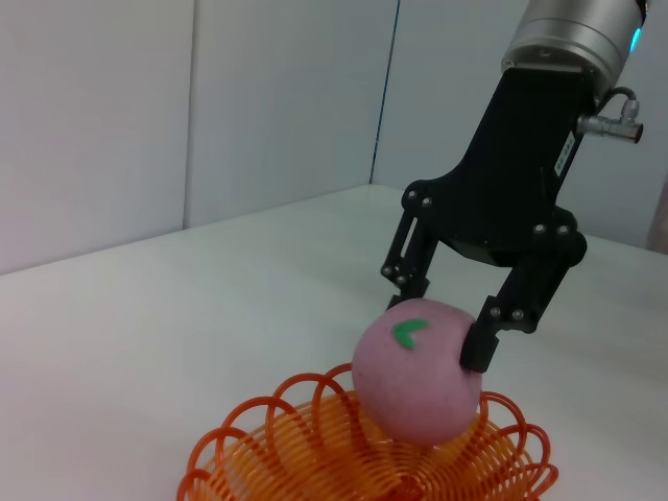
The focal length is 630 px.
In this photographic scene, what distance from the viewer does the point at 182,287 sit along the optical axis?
494 mm

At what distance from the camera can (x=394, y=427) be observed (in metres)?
0.268

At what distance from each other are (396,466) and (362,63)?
598mm

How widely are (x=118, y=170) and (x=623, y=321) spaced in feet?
1.451

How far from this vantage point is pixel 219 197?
0.648 m

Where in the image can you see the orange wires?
(313, 458)

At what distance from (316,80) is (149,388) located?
0.470 metres

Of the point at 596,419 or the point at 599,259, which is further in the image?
the point at 599,259

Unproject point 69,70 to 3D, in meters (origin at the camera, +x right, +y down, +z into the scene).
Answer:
(-0.189, -0.135, 0.472)

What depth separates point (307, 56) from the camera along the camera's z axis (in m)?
0.703

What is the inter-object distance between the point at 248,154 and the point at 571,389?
39.7 centimetres

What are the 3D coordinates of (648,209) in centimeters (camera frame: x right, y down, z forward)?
(38.6, -5.3, 77.0)

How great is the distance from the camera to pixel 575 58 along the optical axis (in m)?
0.271

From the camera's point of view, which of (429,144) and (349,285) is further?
(429,144)

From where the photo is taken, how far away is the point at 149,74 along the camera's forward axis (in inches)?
20.96

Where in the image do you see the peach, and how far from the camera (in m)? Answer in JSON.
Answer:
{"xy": [418, 370], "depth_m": 0.261}

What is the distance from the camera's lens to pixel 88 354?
38.6cm

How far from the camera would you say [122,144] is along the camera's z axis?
0.530m

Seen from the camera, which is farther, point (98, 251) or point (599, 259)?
point (599, 259)
